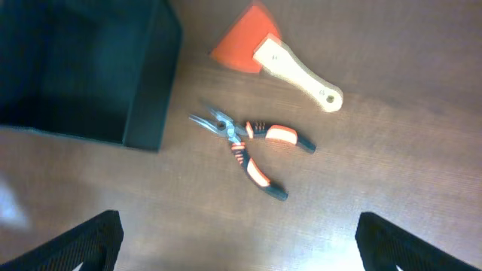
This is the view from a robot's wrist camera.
how far is the pliers in front of gripper along the direction its pointing
Measure in cm. I'd say 21.2 cm.
